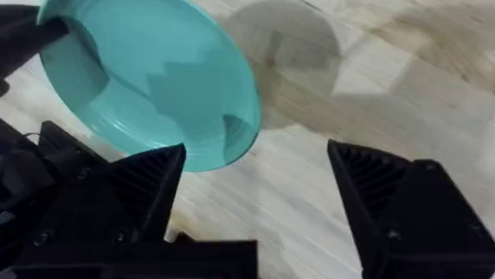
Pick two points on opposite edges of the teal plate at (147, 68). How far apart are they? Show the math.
True size ≈ 16.5 cm
Edges: (44, 1), (252, 140)
Size in pixels = √((252 - 44)² + (140 - 1)²) = 250 px
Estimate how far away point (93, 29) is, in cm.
23.0
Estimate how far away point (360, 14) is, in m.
0.362
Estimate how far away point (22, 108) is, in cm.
61.6
